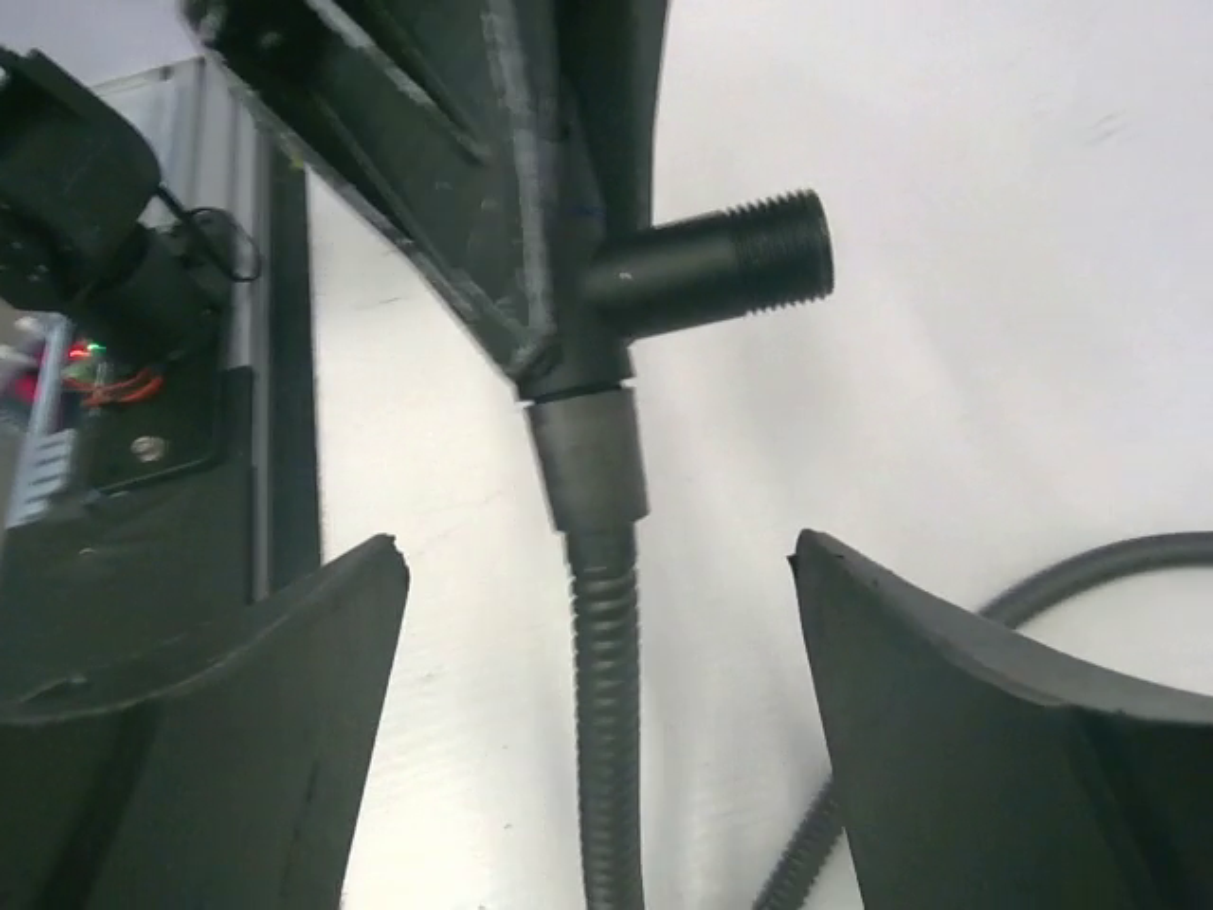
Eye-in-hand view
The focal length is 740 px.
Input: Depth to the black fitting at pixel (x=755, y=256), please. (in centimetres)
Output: The range from the camera to the black fitting at pixel (x=755, y=256) is 13.3 centimetres.
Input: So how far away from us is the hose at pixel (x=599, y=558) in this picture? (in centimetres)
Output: The hose at pixel (x=599, y=558) sits 14.4 centimetres from the camera.
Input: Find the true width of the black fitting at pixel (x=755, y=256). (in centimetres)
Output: The black fitting at pixel (x=755, y=256) has a width of 1.9 centimetres.
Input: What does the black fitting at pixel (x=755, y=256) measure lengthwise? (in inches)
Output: In real life, the black fitting at pixel (x=755, y=256) is about 1.8 inches long.
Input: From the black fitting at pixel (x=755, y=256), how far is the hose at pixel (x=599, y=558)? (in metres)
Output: Taking depth into account, the black fitting at pixel (x=755, y=256) and the hose at pixel (x=599, y=558) are 0.063 metres apart.
